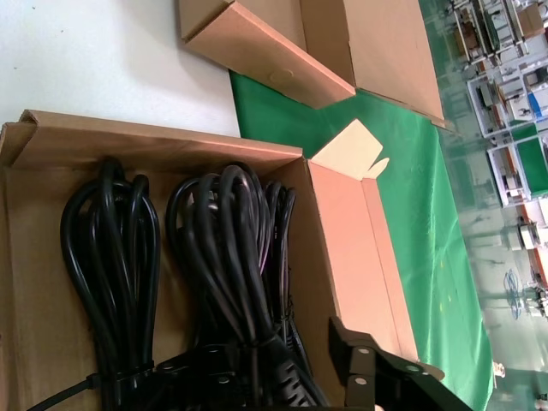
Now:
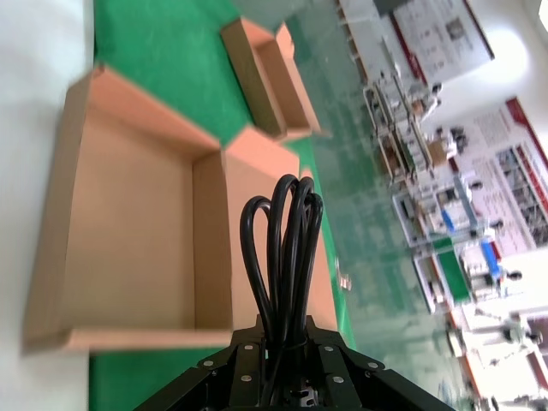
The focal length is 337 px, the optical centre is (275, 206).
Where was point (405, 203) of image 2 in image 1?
[482, 89]
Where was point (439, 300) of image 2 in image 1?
[513, 194]
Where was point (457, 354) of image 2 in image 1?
[528, 247]
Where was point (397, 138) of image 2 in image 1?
[479, 8]
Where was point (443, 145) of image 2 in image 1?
[540, 11]
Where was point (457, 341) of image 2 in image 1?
[529, 234]
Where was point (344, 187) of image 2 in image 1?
hidden
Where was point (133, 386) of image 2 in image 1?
[270, 119]
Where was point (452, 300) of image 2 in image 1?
[529, 193]
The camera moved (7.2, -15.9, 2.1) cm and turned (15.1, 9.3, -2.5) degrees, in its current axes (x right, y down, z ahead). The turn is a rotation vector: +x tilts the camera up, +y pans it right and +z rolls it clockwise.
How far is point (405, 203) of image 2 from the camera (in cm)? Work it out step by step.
In image 1: (482, 89)
Lens distortion: small
With the camera's turn undone = (482, 89) rotated by (-15.1, -9.3, 2.5) degrees = (408, 194)
Parallax in y = 194 - 203 = -9 px, too small to triangulate
Estimated depth ≈ 516.6 cm
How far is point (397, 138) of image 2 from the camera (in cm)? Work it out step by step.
In image 1: (479, 8)
Lens distortion: small
With the camera's turn undone = (479, 8) rotated by (-15.1, -9.3, 2.5) degrees = (400, 130)
Parallax in y = 130 - 138 = -8 px, too small to triangulate
Estimated depth ≈ 537.8 cm
